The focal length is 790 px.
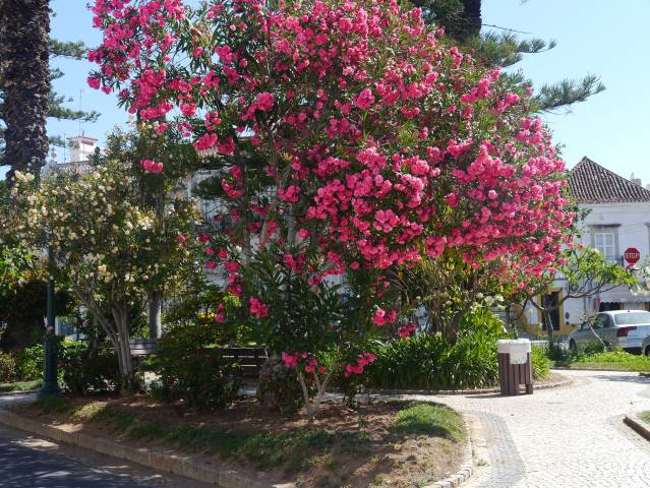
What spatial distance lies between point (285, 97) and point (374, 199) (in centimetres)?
230

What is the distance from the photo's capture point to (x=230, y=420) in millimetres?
10570

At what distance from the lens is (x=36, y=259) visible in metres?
15.0

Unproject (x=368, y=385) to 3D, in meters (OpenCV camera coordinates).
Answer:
(0.83, 2.68, 14.99)

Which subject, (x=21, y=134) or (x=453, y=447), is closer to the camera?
(x=453, y=447)

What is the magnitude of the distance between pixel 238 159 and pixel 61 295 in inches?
399

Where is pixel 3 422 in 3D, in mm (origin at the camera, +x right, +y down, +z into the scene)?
(-5396, 2997, 13336)

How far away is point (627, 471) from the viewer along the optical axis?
309 inches

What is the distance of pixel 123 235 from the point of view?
39.9 ft

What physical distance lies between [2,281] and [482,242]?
1230 centimetres

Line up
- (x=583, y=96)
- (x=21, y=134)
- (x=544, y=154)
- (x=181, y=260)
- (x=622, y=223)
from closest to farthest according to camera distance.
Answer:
(x=544, y=154), (x=181, y=260), (x=21, y=134), (x=583, y=96), (x=622, y=223)

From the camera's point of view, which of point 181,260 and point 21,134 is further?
point 21,134

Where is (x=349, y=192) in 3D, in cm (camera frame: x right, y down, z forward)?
(28, -58, 904)

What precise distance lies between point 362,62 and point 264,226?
260cm

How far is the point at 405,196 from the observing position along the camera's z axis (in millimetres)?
8930

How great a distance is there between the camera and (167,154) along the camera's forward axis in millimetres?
11688

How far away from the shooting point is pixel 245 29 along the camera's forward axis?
10.3 m

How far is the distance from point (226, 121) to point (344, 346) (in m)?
3.26

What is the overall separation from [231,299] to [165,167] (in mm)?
2346

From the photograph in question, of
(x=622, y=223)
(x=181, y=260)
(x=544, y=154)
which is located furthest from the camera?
(x=622, y=223)

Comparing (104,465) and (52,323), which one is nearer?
(104,465)

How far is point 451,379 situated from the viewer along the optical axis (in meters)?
14.4

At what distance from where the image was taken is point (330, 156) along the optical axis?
9.86 m
